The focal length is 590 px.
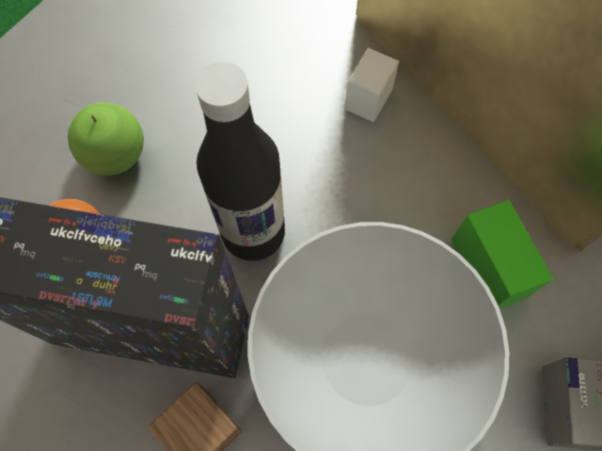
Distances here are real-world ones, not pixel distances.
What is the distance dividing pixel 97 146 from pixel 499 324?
14.45 inches

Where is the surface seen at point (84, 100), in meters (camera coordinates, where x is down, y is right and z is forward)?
(-0.129, -0.223, 0.604)

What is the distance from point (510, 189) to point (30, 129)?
478 millimetres

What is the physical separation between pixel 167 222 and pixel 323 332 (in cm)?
17.9

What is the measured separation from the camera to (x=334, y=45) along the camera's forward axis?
62.9cm

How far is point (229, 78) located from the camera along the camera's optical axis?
0.337 meters

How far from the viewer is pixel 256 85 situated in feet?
2.003

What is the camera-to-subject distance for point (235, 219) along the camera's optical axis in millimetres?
447

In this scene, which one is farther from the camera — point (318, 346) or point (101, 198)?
point (101, 198)

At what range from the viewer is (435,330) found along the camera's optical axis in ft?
1.637

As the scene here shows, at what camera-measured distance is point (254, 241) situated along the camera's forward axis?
0.491 metres

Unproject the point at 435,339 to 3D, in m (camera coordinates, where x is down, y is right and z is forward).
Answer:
(0.097, 0.114, 0.498)

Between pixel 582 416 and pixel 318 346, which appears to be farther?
pixel 318 346

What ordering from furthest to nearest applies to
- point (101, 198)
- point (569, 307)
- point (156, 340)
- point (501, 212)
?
point (101, 198), point (569, 307), point (501, 212), point (156, 340)

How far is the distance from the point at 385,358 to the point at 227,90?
27.8 centimetres

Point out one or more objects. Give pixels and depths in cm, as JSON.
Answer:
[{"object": "bowl", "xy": [377, 344], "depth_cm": 50.6}, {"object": "box", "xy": [120, 287], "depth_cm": 31.9}, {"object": "block", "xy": [195, 424], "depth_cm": 44.1}]

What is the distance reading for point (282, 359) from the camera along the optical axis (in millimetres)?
480

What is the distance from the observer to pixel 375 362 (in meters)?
0.501
